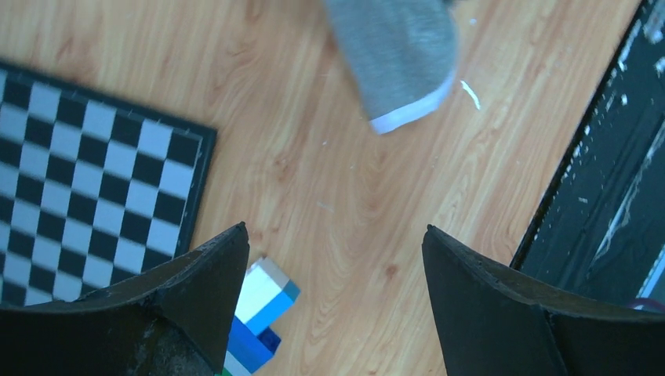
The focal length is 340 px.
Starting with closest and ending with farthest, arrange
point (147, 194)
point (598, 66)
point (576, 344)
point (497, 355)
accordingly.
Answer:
point (576, 344) → point (497, 355) → point (598, 66) → point (147, 194)

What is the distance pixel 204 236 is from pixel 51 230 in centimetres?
19.0

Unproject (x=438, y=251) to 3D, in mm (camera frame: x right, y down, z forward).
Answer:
(37, 22, 124)

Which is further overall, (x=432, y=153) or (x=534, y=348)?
(x=432, y=153)

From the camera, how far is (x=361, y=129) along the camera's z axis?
0.368 metres

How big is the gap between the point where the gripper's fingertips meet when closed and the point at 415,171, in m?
0.237

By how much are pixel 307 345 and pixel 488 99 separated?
34.8cm

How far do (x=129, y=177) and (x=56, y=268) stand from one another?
6.31 inches

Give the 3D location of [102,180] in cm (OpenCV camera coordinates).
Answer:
(-27.7, -1.3, 39.3)

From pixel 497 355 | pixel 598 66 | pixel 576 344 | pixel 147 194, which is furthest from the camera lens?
pixel 147 194

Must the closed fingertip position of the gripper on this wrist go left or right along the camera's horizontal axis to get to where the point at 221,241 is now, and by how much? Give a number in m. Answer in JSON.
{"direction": "left", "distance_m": 0.039}

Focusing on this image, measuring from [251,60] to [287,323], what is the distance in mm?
310

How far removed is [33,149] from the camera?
40.0 cm

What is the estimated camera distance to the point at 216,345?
4.32 inches

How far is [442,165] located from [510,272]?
27.9 cm

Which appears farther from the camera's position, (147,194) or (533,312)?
(147,194)

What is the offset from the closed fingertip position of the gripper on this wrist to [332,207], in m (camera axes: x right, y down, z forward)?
(-0.006, 0.001, 0.235)

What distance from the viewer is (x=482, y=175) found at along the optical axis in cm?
35.8

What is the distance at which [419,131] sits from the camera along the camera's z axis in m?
0.361

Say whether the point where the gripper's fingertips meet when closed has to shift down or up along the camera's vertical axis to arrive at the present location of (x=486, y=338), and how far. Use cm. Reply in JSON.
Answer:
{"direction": "down", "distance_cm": 2.0}

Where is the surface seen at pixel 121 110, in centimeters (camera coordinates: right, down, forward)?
(-24.4, -9.2, 37.9)

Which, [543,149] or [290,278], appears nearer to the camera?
[543,149]

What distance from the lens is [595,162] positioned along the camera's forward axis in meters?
0.343

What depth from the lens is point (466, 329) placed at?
99 mm

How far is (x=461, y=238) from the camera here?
37.1cm

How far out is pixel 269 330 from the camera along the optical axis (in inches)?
16.16

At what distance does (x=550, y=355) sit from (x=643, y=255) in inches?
15.61
